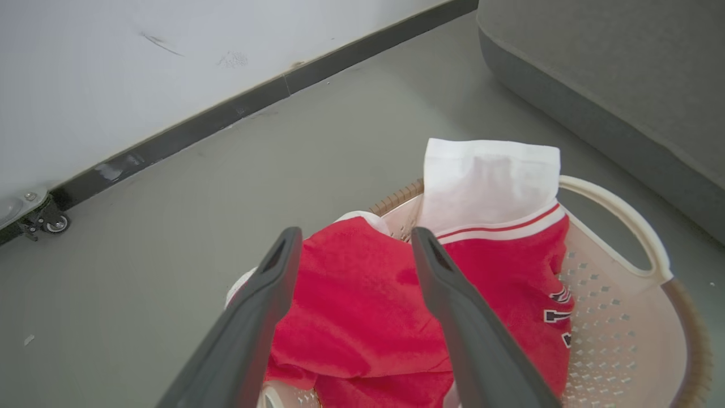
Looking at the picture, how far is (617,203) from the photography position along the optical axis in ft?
0.619

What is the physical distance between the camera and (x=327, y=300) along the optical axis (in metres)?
0.216

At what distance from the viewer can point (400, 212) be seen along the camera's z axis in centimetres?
27.9

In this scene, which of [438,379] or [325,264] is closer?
[325,264]

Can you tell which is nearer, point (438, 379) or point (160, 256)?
point (438, 379)

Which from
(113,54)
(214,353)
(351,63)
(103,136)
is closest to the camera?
(214,353)

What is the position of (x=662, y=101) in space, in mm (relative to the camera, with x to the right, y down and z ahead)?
(315, -100, 273)

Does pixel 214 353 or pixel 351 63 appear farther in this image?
pixel 351 63

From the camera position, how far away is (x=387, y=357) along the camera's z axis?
22.7 cm

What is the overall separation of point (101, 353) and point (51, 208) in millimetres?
275

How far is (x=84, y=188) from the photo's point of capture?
19.60 inches

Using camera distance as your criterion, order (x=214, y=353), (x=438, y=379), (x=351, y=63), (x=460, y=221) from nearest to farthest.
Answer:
(x=214, y=353) → (x=438, y=379) → (x=460, y=221) → (x=351, y=63)

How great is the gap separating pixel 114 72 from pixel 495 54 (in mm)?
592

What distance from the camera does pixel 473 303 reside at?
0.223 feet

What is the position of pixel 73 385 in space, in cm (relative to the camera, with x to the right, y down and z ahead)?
(-39.2, 25.6, 34.8)

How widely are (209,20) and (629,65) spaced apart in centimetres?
56.9

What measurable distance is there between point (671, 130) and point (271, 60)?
601 mm

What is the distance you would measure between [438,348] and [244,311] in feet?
0.717

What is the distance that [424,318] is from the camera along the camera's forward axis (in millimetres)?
232

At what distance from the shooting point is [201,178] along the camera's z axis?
51.0 cm

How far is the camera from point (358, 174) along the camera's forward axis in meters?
0.485

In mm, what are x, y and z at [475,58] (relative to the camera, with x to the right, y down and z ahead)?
(256, -312, 619)

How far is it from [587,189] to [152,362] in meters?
0.528
